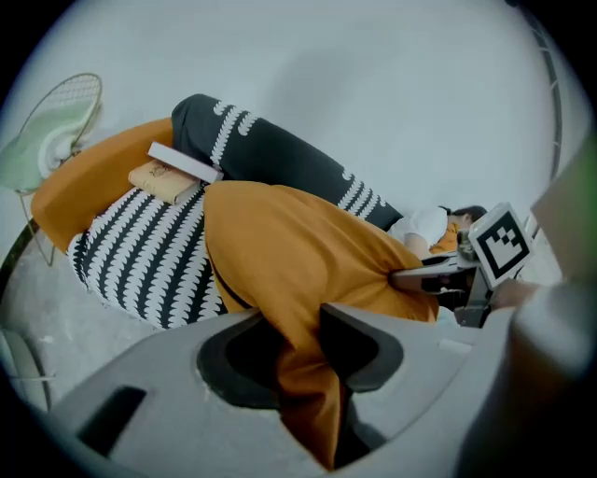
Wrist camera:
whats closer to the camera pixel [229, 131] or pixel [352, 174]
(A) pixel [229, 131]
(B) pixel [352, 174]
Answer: (A) pixel [229, 131]
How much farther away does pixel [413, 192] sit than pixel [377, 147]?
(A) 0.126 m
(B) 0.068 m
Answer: (A) 0.126 m
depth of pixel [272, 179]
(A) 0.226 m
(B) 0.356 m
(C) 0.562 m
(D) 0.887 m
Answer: (C) 0.562 m
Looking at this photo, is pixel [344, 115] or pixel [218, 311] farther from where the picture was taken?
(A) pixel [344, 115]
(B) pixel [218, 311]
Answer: (A) pixel [344, 115]
